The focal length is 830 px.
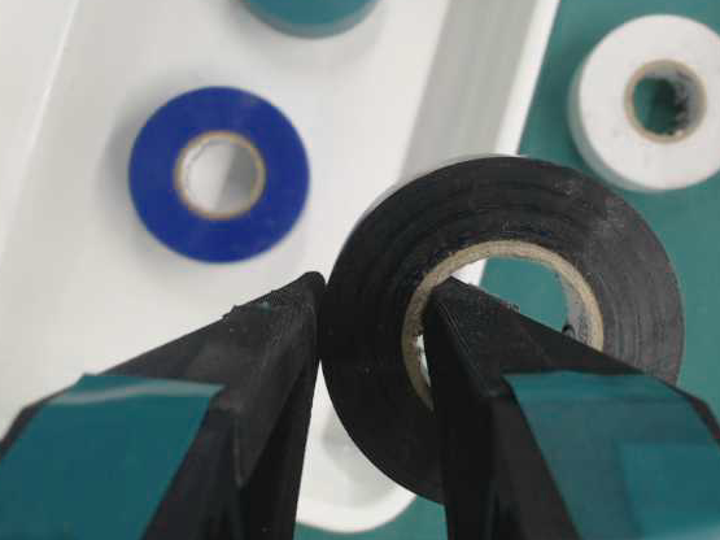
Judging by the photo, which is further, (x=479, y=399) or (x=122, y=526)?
(x=479, y=399)

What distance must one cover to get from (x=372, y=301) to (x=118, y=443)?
7.0 centimetres

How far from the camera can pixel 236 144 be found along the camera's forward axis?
0.34 metres

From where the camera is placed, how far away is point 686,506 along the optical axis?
0.235ft

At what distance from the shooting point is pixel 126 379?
0.322 ft

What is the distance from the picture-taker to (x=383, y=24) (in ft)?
1.21

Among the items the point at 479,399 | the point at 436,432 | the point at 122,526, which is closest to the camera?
the point at 122,526

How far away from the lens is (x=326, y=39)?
0.37 meters

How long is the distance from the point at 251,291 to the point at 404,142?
9.5 cm

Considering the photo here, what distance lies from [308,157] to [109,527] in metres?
0.30

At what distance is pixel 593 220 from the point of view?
0.14 metres

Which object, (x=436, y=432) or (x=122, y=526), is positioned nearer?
(x=122, y=526)

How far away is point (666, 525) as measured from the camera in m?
0.07

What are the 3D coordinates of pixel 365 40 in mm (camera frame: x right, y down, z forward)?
(2, -102, 367)

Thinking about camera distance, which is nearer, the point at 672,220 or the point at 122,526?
the point at 122,526

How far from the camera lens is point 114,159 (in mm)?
359

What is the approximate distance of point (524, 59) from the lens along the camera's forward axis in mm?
331

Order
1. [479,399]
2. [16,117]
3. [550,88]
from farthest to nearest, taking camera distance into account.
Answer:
1. [550,88]
2. [16,117]
3. [479,399]

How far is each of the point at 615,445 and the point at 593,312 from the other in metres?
0.06

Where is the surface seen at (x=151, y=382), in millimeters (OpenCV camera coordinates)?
(-25, 13, 97)

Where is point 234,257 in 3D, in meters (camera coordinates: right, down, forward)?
(-0.052, -0.005, 0.342)

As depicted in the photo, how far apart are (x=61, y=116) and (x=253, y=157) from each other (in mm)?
89

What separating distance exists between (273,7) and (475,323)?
255mm
